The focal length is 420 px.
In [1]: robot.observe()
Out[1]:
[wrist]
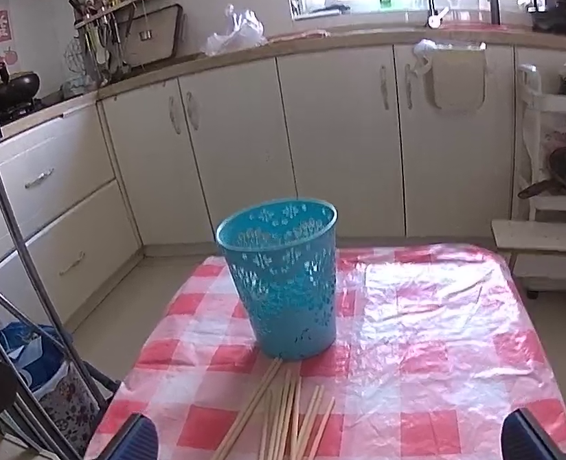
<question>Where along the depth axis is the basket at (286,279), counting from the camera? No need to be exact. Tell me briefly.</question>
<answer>Approximately 17 inches.</answer>
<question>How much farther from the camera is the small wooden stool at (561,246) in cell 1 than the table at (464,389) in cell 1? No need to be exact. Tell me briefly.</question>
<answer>Close to 21 inches.</answer>
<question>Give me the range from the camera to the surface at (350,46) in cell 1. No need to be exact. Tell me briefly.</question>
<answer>That's 48 inches.</answer>
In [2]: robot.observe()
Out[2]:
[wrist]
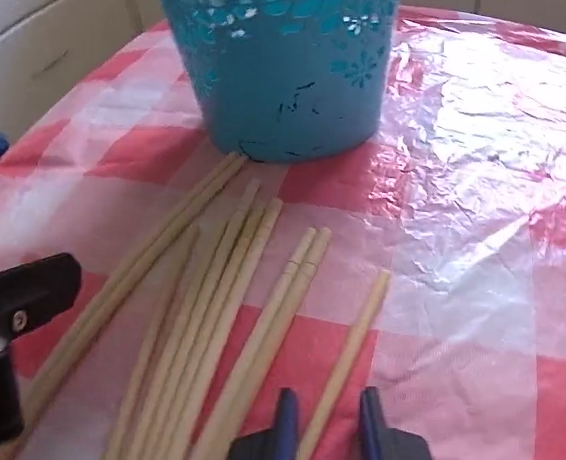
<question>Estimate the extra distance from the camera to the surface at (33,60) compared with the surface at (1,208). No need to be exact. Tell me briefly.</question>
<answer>I'd say 31 inches.</answer>
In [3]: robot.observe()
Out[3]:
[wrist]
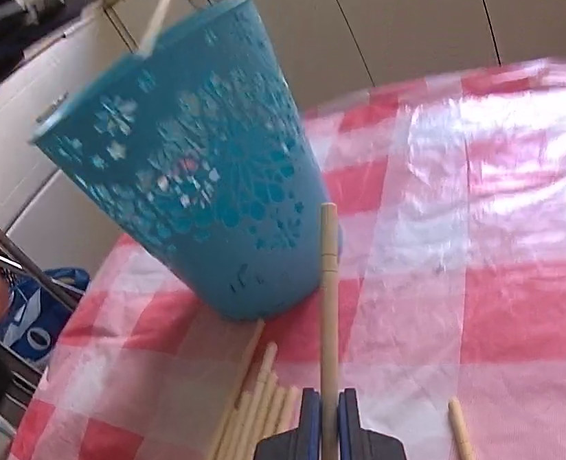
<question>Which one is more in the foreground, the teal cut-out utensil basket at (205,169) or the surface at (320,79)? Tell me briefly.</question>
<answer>I'd say the teal cut-out utensil basket at (205,169).</answer>
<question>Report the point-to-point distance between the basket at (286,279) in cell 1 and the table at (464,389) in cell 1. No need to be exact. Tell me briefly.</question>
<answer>They're about 9 inches apart.</answer>
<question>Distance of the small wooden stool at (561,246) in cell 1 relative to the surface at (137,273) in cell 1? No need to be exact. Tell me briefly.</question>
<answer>Close to 62 inches.</answer>
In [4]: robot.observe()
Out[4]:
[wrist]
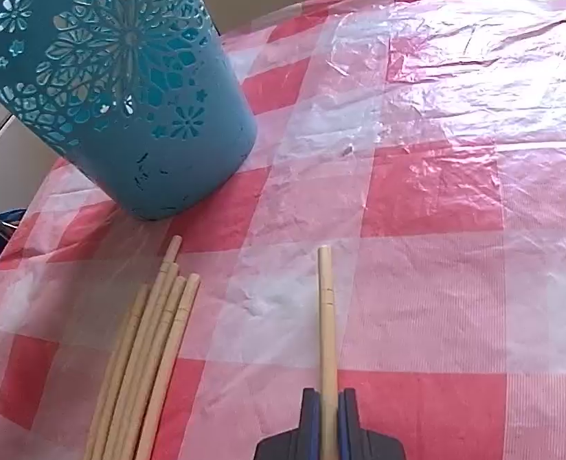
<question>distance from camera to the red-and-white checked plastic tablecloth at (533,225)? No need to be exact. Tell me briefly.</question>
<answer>5 inches or so.</answer>
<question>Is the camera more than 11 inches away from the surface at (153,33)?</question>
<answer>no</answer>
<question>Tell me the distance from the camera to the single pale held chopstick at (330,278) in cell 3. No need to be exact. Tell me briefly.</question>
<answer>Depth: 6 inches.</answer>
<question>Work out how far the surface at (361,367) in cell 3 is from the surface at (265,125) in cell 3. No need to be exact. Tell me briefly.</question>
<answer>Approximately 5 inches.</answer>
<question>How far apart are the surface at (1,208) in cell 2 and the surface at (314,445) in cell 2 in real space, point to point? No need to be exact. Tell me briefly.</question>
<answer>Around 9 inches, point to point.</answer>
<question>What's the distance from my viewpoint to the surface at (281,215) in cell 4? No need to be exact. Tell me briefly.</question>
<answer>Roughly 8 inches.</answer>
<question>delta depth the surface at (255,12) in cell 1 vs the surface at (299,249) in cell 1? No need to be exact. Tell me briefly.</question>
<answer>Around 53 inches deeper.</answer>
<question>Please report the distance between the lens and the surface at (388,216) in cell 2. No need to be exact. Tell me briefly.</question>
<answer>About 7 inches.</answer>
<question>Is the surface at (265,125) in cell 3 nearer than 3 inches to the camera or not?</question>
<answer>no</answer>
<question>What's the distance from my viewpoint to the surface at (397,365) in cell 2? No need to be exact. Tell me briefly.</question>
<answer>About 5 inches.</answer>
